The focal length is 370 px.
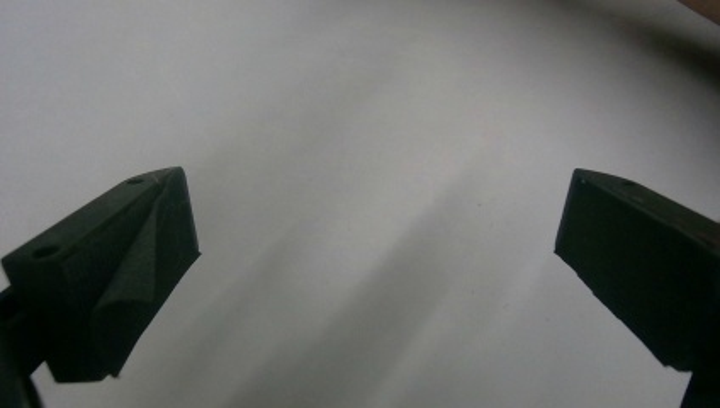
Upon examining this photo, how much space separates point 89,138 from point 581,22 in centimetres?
22.6

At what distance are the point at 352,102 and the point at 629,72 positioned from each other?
5.64 inches

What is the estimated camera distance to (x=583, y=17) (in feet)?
0.618

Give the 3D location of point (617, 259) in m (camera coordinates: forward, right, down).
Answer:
(0.071, 0.050, 0.011)

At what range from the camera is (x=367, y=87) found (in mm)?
151

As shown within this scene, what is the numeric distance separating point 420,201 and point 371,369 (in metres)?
0.061

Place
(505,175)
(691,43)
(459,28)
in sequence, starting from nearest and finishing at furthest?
(505,175) < (459,28) < (691,43)

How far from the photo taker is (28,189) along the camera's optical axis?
0.115 m

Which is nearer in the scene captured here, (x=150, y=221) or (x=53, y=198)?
(x=150, y=221)

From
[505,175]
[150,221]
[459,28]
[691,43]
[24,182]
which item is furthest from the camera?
[691,43]

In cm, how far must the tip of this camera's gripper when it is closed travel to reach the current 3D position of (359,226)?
2.7

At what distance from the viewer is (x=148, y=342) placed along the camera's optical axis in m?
0.108

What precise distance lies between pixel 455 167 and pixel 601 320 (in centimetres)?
7.8

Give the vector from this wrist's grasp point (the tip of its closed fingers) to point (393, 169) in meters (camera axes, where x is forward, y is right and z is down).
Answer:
(0.033, 0.008, -0.009)

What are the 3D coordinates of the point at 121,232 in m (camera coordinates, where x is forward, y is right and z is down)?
(0.062, -0.041, 0.005)

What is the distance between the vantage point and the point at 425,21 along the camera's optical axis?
0.551 ft

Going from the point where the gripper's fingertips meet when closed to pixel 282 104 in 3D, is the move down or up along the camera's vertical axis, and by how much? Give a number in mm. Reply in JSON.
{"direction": "up", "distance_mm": 34}

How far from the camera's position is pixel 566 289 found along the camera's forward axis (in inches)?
5.42

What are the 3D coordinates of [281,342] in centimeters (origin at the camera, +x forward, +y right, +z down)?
(11.5, -2.5, 4.3)

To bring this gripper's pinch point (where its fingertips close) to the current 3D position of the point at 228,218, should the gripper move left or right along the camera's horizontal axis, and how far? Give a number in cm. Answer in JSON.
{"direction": "left", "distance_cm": 4.9}

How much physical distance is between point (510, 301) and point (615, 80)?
0.127 m

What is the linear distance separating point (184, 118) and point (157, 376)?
8.5cm

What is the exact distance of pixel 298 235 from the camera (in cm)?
12.6

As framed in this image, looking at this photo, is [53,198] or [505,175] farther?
[505,175]

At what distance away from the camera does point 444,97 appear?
15.6 centimetres

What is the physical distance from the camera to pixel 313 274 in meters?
0.123

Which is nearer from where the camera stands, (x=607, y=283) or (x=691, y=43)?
(x=607, y=283)
